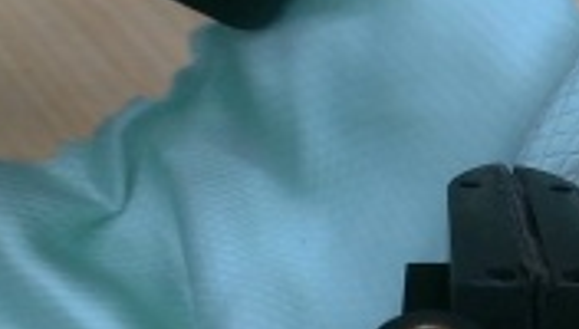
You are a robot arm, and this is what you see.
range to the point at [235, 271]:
0.171 meters
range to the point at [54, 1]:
0.256 meters
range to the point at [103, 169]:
0.206 meters
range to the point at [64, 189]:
0.208 meters
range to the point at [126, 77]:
0.234 meters
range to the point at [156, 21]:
0.245 meters
